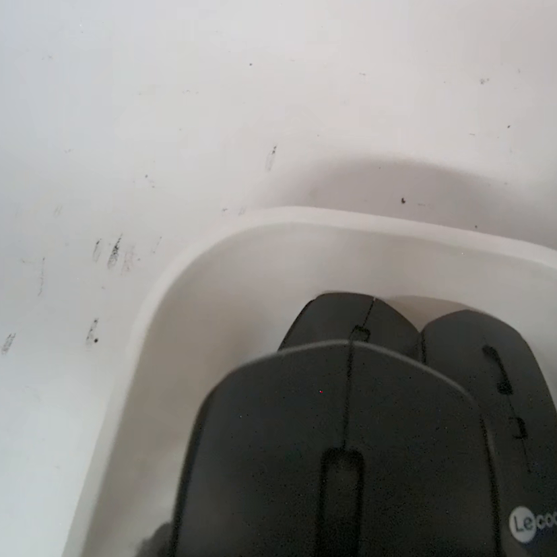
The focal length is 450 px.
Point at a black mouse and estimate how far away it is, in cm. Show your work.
Position in the image: (338, 450)
Opposite edges: (174, 519), (496, 519)
Apparent size = 496 - 174 = 322 px
Actual size ≈ 5.2 cm
Depth = focal length * actual size / apparent size = 450 * 5.2 / 322 = 7.3 cm
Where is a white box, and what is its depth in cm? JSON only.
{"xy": [380, 227], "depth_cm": 14.7}
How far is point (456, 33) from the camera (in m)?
0.25
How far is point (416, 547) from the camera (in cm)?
7.1
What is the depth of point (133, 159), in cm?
23.9
